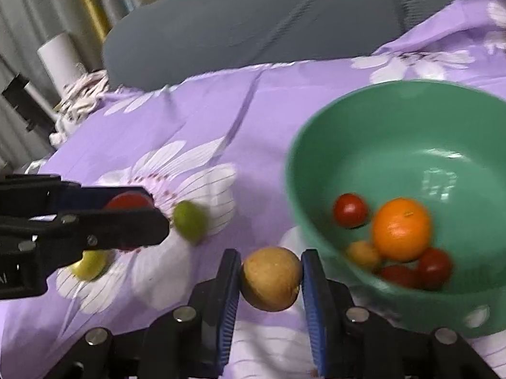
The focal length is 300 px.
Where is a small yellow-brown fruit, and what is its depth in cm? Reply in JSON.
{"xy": [270, 270], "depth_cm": 10.5}
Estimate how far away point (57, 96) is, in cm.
123.3
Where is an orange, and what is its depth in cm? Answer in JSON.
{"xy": [401, 222], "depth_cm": 18.3}
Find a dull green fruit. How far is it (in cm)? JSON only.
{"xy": [190, 218], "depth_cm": 25.9}
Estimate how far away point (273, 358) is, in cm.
14.4
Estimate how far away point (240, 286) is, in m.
0.11
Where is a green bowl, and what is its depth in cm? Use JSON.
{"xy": [454, 149], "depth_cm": 23.9}
